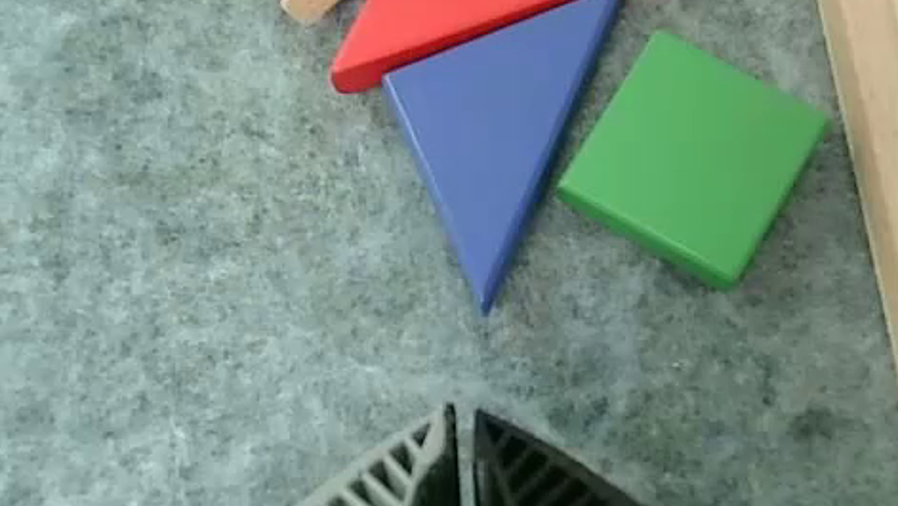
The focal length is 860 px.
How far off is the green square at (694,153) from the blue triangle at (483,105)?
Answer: 3.8 centimeters
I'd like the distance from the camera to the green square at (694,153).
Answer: 14.5 centimeters
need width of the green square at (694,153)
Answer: 3.3 centimeters
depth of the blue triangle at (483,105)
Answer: 15.0 centimeters
